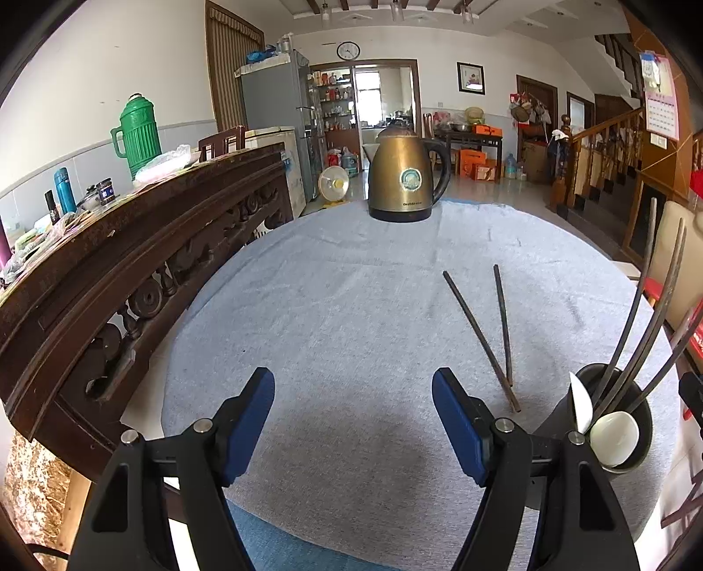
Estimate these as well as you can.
Guess how far the point at <471, 390> is from the lens. (Unit: centimeters) A rough figure will do. Answer: 24 cm.
What's the depth to the point at <497, 382> in centimeters? A rough figure will do. Answer: 24 cm.
Is the point at <472, 142> at less than 700 cm from the camera? (yes/no) Answer: Yes.
